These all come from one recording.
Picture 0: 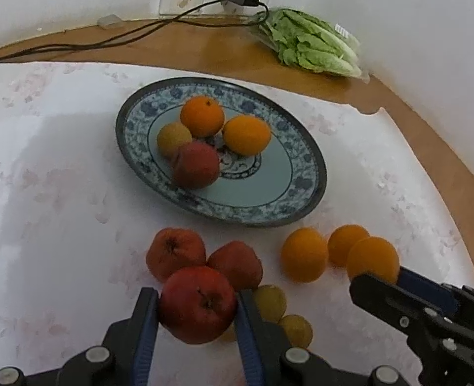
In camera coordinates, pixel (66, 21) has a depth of 0.338 m.
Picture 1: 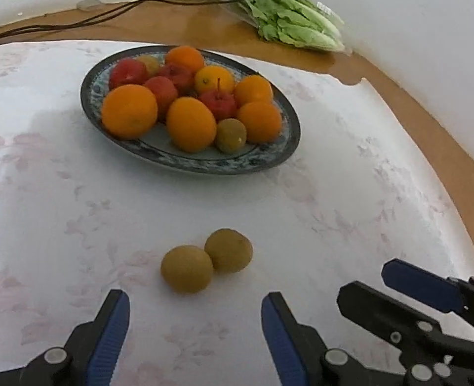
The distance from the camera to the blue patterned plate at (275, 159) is 0.207 m.
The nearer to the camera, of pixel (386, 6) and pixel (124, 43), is pixel (124, 43).
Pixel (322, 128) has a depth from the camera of 0.295 m.
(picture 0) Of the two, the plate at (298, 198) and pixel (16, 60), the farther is pixel (16, 60).
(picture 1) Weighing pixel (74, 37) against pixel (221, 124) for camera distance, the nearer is pixel (221, 124).
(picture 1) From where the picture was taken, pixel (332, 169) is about 0.255 m away.
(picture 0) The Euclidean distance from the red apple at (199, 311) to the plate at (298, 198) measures 0.148 m.
